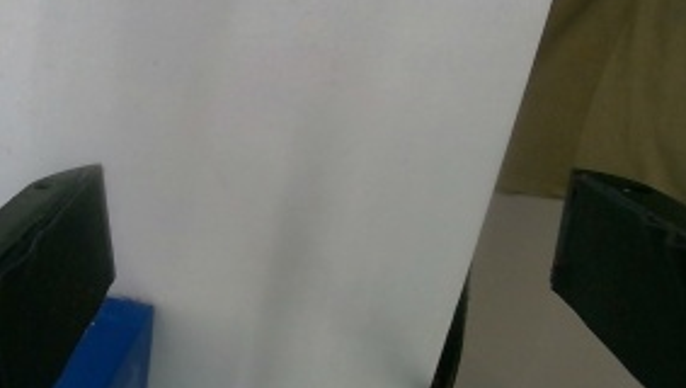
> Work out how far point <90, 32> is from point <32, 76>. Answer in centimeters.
3 cm
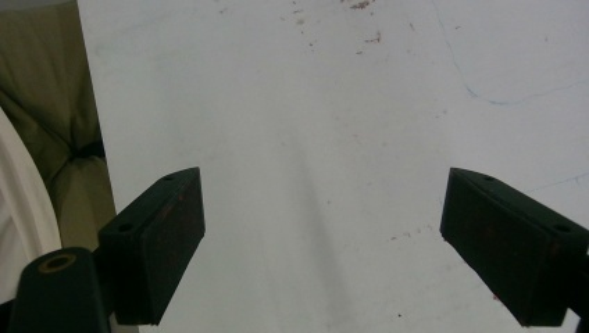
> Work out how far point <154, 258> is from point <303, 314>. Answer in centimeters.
18 cm
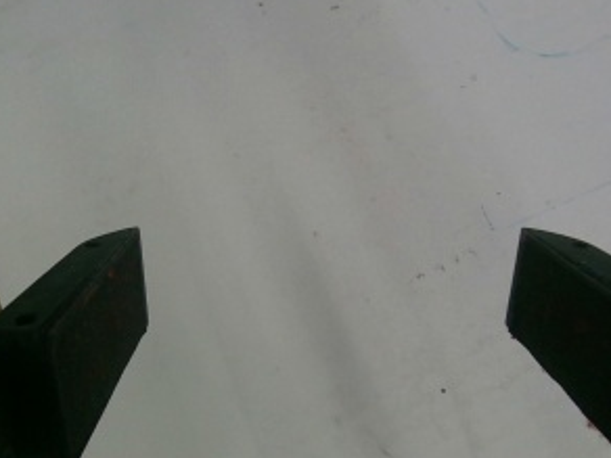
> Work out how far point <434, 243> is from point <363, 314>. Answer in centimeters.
5 cm
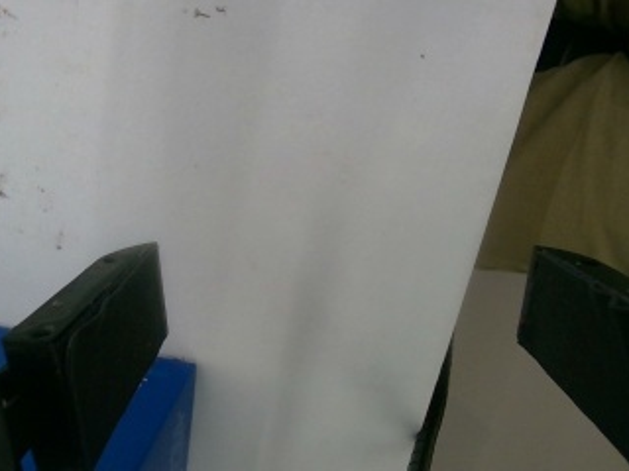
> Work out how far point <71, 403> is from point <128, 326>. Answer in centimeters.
2 cm
